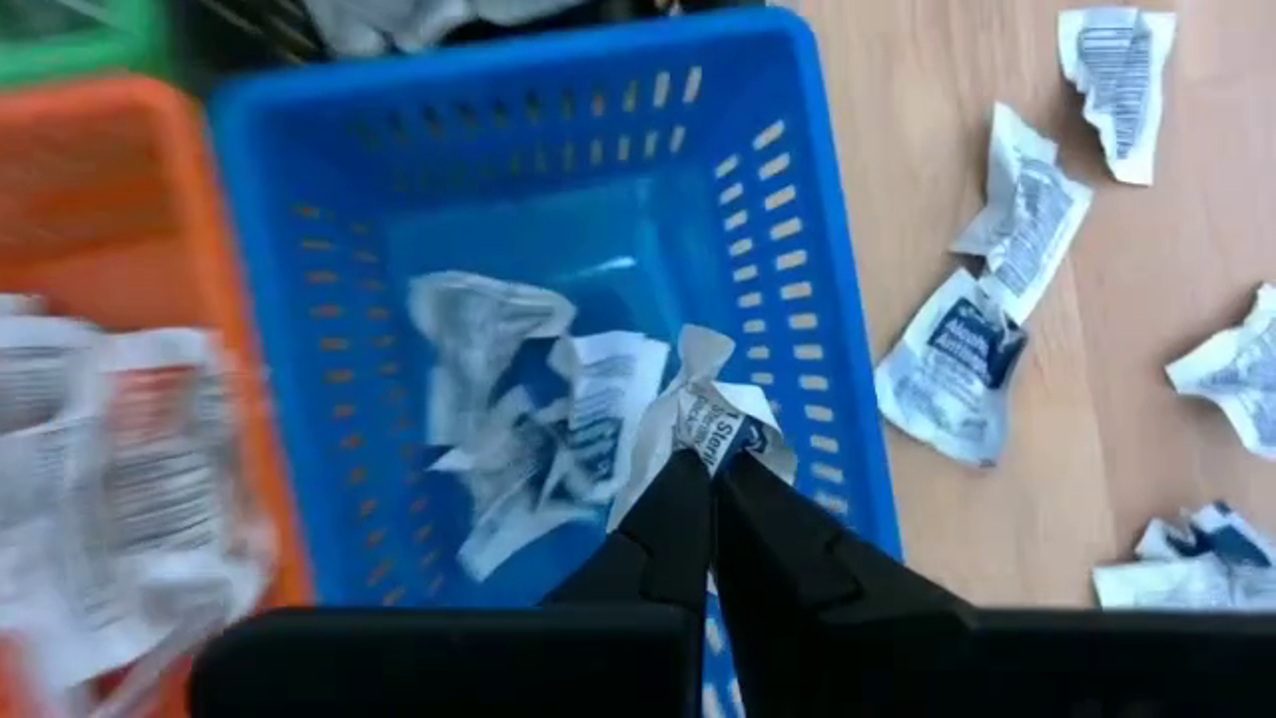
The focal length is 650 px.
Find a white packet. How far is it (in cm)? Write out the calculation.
Location: (942, 377)
Endpoints: (917, 439), (1007, 319)
Span in the image = sqrt((1007 - 917)**2 + (439 - 319)**2) = 150 px
True span ~ 4.3 cm
Distance from the camera = focal length * true span / span in the image = 650 * 4.3 / 150 = 18.6 cm
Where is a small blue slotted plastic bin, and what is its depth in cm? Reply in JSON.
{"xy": [595, 162], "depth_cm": 16.7}
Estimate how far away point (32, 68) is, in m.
0.110
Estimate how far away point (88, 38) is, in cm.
11.2
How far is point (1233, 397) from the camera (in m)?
0.194
